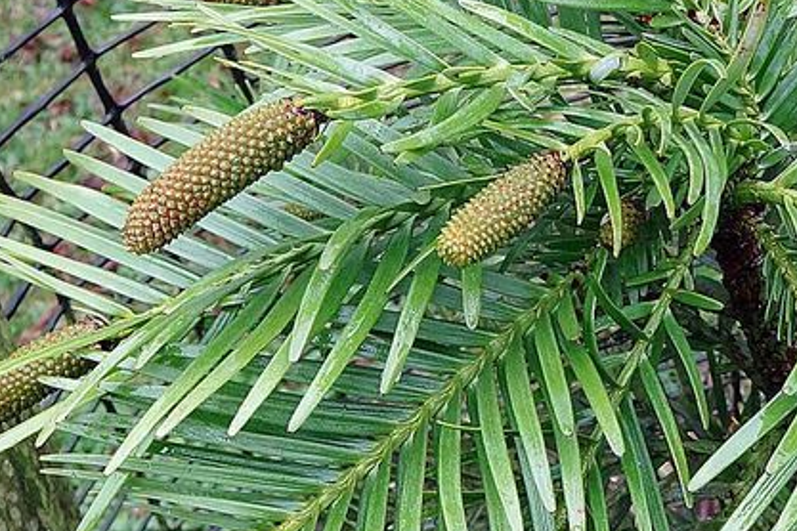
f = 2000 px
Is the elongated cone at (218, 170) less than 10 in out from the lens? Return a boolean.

false

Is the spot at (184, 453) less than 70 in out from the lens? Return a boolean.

true

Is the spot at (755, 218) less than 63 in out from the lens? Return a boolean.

true

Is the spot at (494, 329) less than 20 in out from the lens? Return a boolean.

false

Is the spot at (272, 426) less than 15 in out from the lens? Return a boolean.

false

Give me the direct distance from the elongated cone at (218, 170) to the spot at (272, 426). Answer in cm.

roughly 14.5 cm

